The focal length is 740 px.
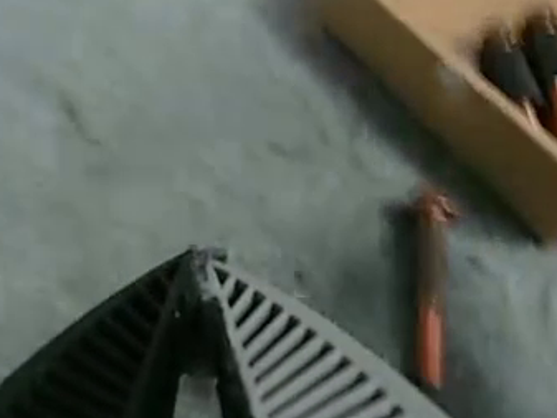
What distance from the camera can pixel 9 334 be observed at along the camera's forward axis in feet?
0.83

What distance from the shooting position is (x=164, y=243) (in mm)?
277

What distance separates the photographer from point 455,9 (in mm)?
366

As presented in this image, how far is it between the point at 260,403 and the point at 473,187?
0.23 m

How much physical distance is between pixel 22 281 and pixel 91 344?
0.17 metres

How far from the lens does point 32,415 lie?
0.09m

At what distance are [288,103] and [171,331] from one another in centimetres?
22.1

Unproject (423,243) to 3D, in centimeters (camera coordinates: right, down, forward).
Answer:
(5.4, 1.3, 28.4)

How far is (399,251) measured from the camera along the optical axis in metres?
0.28

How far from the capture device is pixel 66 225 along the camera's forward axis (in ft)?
0.91

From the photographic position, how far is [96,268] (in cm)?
26.9

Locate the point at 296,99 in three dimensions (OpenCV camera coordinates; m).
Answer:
(0.008, -0.048, 0.325)

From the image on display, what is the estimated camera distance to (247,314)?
0.11m

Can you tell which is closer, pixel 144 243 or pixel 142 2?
pixel 144 243

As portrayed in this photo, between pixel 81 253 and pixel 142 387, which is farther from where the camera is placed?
pixel 81 253

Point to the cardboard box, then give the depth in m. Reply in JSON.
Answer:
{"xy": [460, 113], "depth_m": 0.293}

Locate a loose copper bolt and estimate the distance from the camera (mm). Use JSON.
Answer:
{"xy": [428, 291], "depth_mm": 270}

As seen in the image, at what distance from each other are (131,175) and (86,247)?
3.6 cm

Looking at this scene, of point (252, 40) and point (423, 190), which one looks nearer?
point (423, 190)
